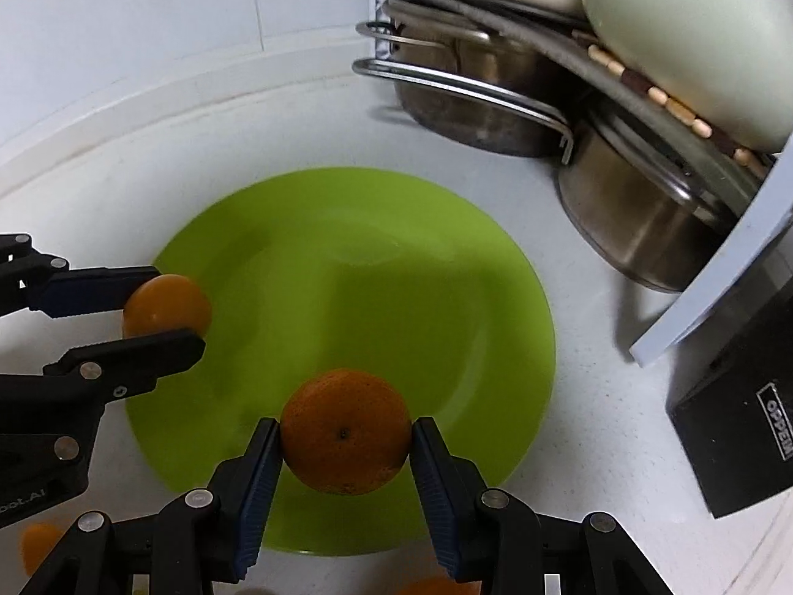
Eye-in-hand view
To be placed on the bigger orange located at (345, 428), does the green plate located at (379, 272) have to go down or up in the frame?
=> down
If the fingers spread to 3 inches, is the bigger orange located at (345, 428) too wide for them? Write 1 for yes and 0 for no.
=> 0
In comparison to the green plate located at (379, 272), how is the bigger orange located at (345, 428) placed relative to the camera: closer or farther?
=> closer
